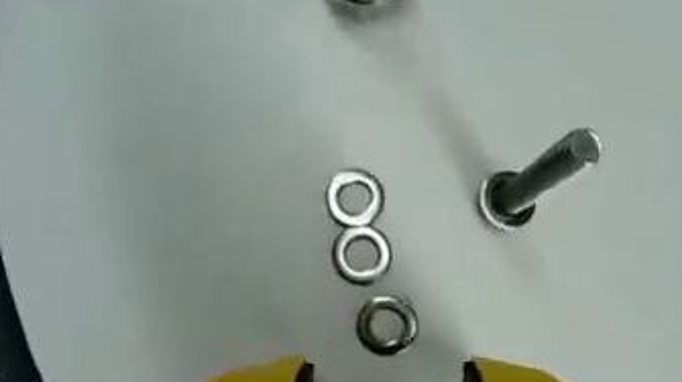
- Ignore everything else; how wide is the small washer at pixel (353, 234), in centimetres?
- 1.9 centimetres
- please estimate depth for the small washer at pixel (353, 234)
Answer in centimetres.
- 14.0 centimetres
